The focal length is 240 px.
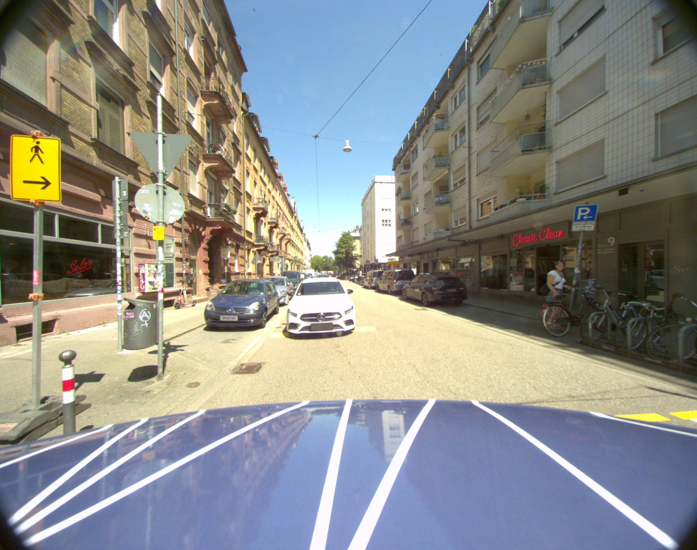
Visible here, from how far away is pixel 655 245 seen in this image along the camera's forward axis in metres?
7.27

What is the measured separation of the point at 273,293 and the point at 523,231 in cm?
1195

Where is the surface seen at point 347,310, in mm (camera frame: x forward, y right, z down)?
(6128, -53, 815)

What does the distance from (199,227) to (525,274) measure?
17028mm

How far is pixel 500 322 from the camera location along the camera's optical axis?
801 centimetres

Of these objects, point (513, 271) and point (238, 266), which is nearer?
point (513, 271)

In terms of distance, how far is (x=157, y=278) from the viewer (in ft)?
29.8

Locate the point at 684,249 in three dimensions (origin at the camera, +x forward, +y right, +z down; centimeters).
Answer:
(669, 916, -77)

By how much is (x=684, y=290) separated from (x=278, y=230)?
111 ft

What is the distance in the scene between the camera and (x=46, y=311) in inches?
226

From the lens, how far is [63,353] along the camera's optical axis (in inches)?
198

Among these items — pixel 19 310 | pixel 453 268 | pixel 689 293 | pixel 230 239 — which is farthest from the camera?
pixel 453 268

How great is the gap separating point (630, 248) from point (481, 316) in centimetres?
496

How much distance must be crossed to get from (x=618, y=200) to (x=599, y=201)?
0.43m

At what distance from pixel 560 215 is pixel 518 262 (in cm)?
428

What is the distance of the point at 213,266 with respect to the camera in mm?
14801

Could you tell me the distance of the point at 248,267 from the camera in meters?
20.6

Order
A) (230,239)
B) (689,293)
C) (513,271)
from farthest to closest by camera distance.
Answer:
(230,239) → (513,271) → (689,293)

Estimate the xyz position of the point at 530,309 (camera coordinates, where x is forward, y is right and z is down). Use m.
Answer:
(9.79, 7.23, 1.27)

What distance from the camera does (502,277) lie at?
45.7 feet

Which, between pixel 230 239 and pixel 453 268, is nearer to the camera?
pixel 230 239

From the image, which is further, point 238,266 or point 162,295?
point 238,266

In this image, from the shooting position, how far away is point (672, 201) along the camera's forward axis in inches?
269
